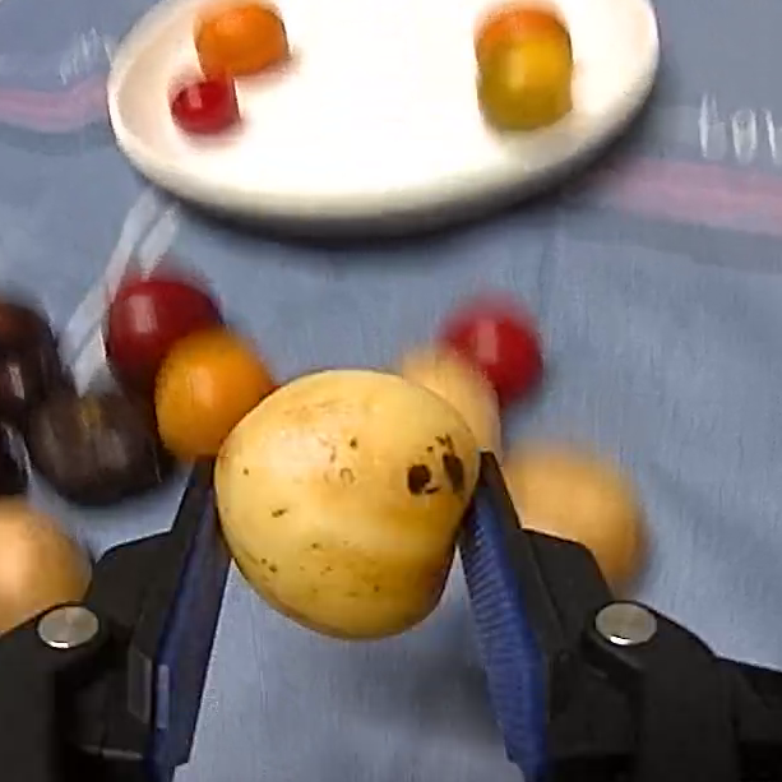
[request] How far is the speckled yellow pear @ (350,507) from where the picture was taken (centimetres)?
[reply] 9.4 cm.
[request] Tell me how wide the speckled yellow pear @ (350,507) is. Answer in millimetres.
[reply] 34 mm.
